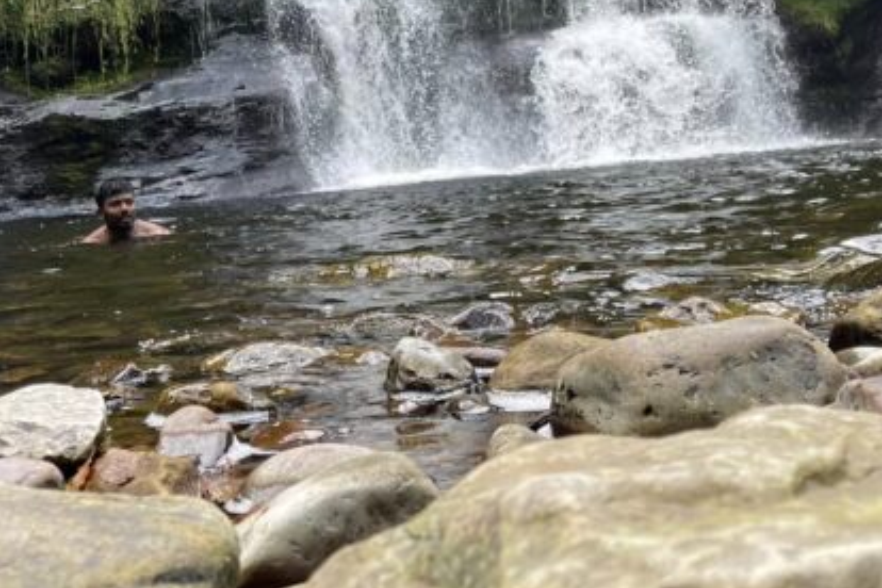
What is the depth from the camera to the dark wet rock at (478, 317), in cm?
705.5
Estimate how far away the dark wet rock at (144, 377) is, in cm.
637.1
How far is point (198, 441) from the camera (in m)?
4.949
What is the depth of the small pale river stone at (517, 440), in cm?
445.7
